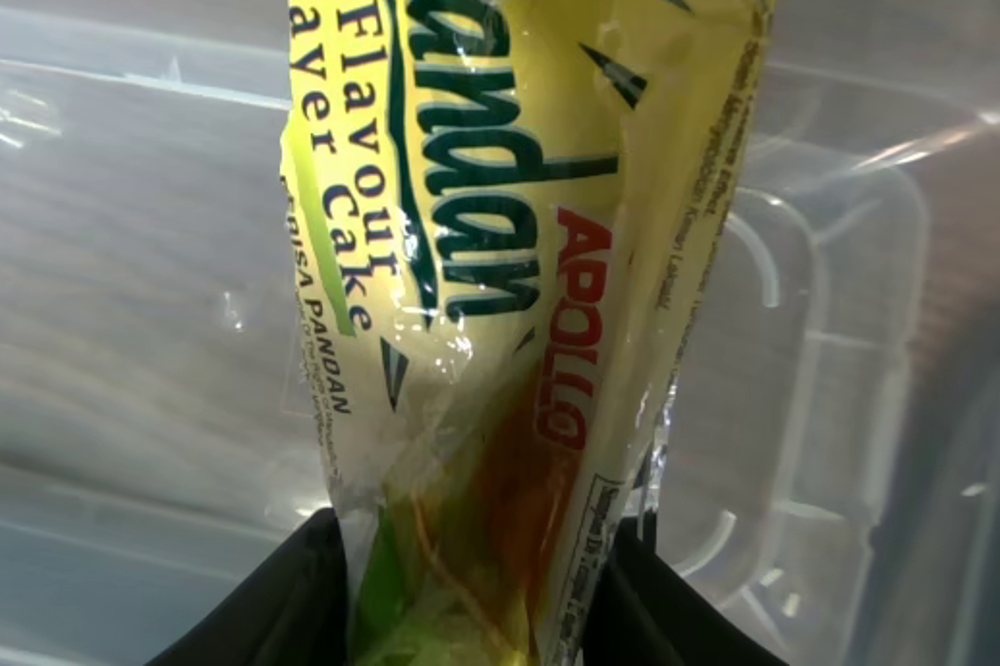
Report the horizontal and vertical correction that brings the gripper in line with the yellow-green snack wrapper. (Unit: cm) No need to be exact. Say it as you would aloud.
Right by one centimetre; up by seven centimetres.
